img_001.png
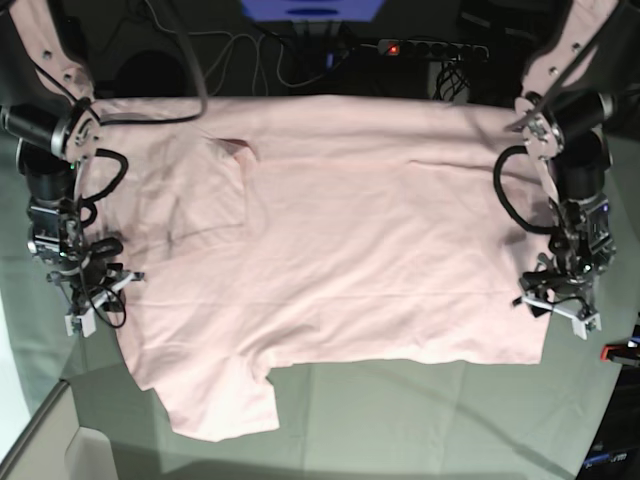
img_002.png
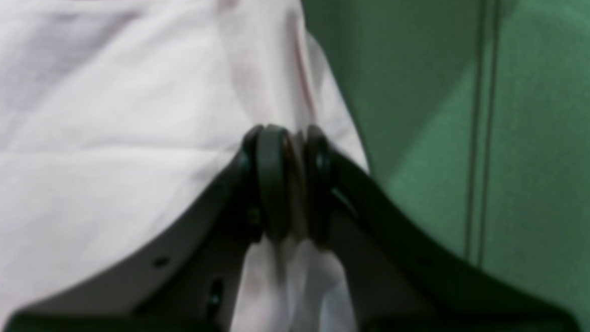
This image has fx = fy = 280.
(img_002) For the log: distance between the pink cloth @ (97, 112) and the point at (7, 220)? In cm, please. 5.9 centimeters
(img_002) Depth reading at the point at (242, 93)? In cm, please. 11.8 centimeters
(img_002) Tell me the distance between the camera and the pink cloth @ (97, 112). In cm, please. 12.4 centimeters
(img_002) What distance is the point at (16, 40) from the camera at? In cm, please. 12.5 centimeters
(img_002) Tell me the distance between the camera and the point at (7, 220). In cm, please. 11.5 centimeters
